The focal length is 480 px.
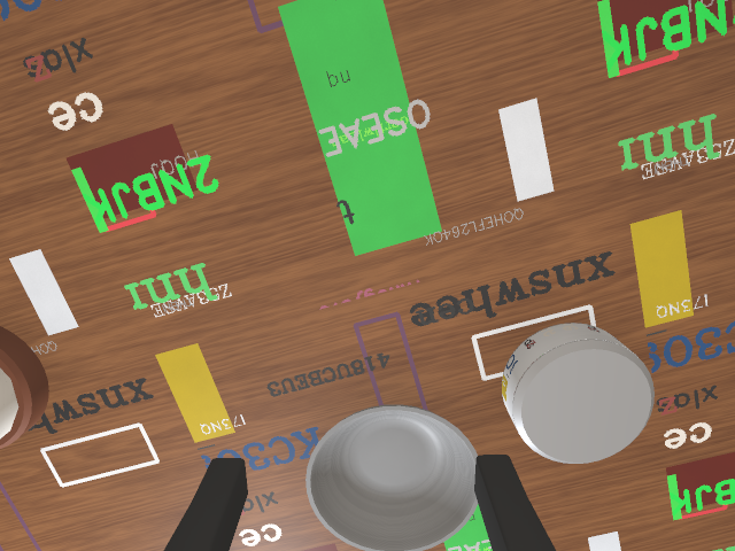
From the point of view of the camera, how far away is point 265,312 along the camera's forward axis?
1.014 ft

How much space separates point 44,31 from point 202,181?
115mm

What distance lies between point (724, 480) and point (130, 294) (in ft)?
1.409

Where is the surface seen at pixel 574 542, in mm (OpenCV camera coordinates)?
(155, 200, 356)

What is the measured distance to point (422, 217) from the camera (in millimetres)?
290

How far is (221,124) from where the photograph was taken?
277 millimetres

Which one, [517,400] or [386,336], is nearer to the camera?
[517,400]

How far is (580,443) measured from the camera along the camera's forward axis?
0.959 feet

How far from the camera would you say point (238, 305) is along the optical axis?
30.8 cm

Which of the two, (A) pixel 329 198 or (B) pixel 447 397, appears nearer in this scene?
(A) pixel 329 198

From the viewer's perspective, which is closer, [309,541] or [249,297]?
[249,297]

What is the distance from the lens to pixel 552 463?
33.7 centimetres

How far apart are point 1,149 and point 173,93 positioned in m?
0.111

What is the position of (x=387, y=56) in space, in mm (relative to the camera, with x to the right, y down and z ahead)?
(11, -122, 266)

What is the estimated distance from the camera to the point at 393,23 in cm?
26.1

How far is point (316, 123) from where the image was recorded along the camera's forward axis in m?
0.276

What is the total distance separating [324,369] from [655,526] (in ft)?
0.893
